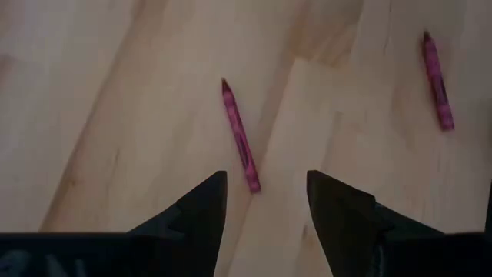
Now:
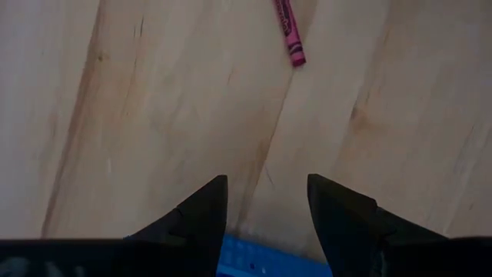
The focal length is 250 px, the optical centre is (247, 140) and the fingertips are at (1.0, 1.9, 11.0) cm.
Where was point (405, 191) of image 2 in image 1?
out of view
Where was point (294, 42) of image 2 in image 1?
[252, 173]
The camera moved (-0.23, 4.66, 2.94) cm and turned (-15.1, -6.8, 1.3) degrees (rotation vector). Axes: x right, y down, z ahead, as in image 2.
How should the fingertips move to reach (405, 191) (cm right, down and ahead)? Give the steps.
Same point in image 1: out of view, so can't triangulate
Estimated depth ≈ 17.4 cm
Right of the camera = (x - centre x) × depth / focal length = (405 - 247) × 17.4 / 250 = 11.0 cm
Down from the camera = (y - centre y) × depth / focal length = (191 - 140) × 17.4 / 250 = 3.5 cm
Offset = (right, down, depth) - fingertips = (11.0, 3.5, 17.4) - (1.0, 1.9, 11.0) = (10.0, 1.6, 6.4) cm
Between the fingers? no
